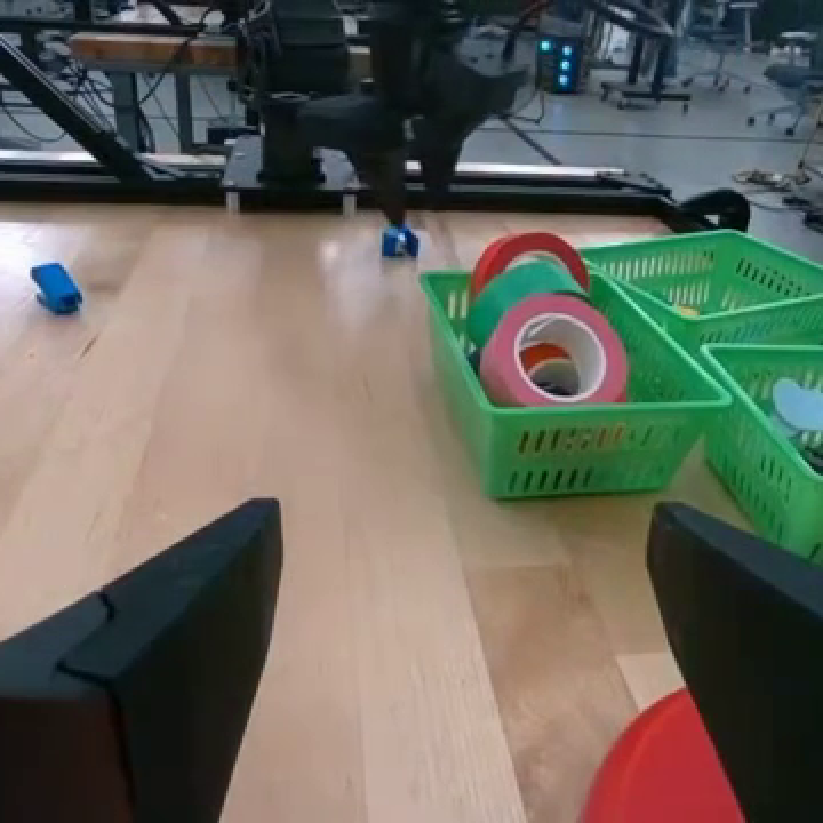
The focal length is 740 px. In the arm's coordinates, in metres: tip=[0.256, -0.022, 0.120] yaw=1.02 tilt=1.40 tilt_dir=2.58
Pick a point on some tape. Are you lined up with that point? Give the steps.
Tape: at (552, 318)
Going straight down, the gripper lands: below the image
Gap right in the image ≈ 0.058 m
Gap up in the image ≈ 0.229 m
Image right, in the arm's axes = (cos(yaw), sin(yaw)) = (cos(1.02), sin(1.02)) = (0.523, 0.852)
Image up, in the arm's axes = (-sin(yaw), cos(yaw)) = (-0.852, 0.523)
Move = gap right × image right + gap up × image up = 0.058 × (0.523, 0.852) + 0.229 × (-0.852, 0.523) = (-0.165, 0.169) m
New position = tip + move = (0.256, -0.022) + (-0.165, 0.169) = (0.091, 0.147) m
Distance to move = √((-0.165)² + 0.169²) = 0.236 m
Lined up (within 0.02 m)? 0.236 ≥ 0.02, so no
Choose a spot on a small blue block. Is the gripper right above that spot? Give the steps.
Small blue block: at (58, 296)
Going straight down, the gripper lands: below the image
Gap right in the image ≈ -0.229 m
Gap up in the image ≈ 0.359 m
Image right, in the arm's axes = (cos(yaw), sin(yaw)) = (cos(1.02), sin(1.02)) = (0.523, 0.852)
Image up, in the arm's axes = (-sin(yaw), cos(yaw)) = (-0.852, 0.523)
Move = gap right × image right + gap up × image up = -0.229 × (0.523, 0.852) + 0.359 × (-0.852, 0.523) = (-0.426, -0.007) m
New position = tip + move = (0.256, -0.022) + (-0.426, -0.007) = (-0.170, -0.029) m
Distance to move = √((-0.426)² + (-0.007)²) = 0.426 m
Lined up (within 0.02 m)? 0.426 ≥ 0.02, so no
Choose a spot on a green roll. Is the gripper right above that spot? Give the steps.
Green roll: at (536, 277)
Going straight down, the gripper lands: below the image
Gap right in the image ≈ 0.055 m
Gap up in the image ≈ 0.265 m
Image right, in the arm's axes = (cos(yaw), sin(yaw)) = (cos(1.02), sin(1.02)) = (0.523, 0.852)
Image up, in the arm's axes = (-sin(yaw), cos(yaw)) = (-0.852, 0.523)
Move = gap right × image right + gap up × image up = 0.055 × (0.523, 0.852) + 0.265 × (-0.852, 0.523) = (-0.197, 0.185) m
New position = tip + move = (0.256, -0.022) + (-0.197, 0.185) = (0.059, 0.163) m
Distance to move = √((-0.197)² + 0.185²) = 0.270 m
Lined up (within 0.02 m)? 0.270 ≥ 0.02, so no
